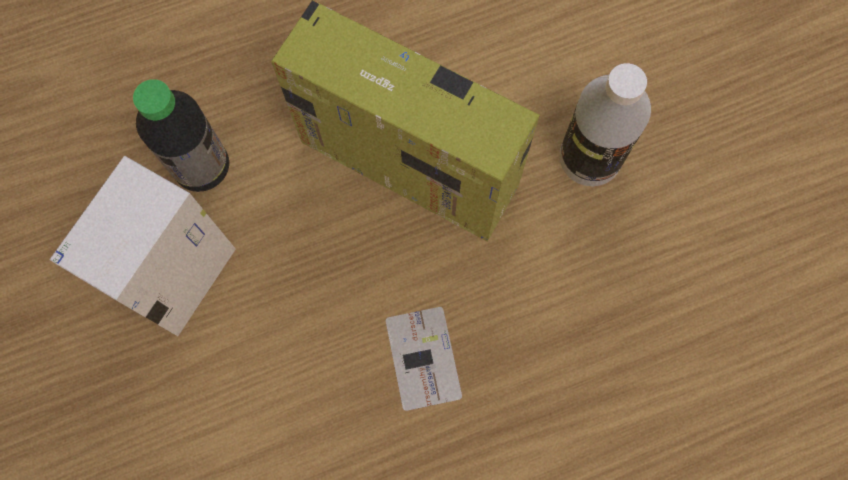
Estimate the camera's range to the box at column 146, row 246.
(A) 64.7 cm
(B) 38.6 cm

(A)

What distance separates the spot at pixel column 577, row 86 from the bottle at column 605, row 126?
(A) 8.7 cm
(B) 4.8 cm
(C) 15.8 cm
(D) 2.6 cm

(C)

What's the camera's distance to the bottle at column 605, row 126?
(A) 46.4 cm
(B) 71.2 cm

(B)

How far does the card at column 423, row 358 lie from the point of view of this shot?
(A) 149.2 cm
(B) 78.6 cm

(B)

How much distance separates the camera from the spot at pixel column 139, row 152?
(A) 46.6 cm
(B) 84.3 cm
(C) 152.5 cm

(B)

